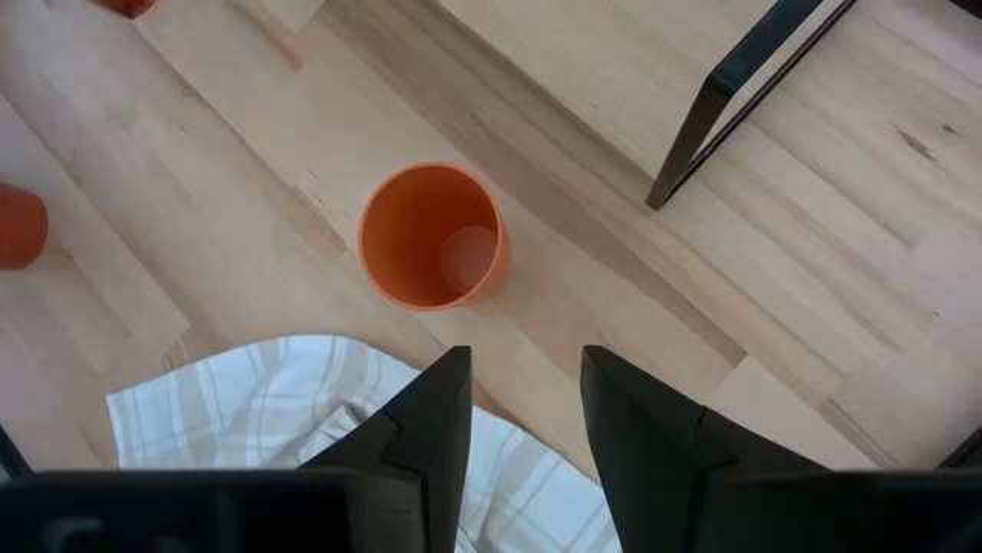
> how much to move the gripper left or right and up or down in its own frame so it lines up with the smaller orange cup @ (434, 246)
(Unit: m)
Left: 0.048 metres, down: 0.045 metres.
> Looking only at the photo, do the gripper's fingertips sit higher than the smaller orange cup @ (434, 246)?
No.
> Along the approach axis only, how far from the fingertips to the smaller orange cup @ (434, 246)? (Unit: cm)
24.1 centimetres.
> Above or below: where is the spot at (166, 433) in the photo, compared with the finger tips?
Below.
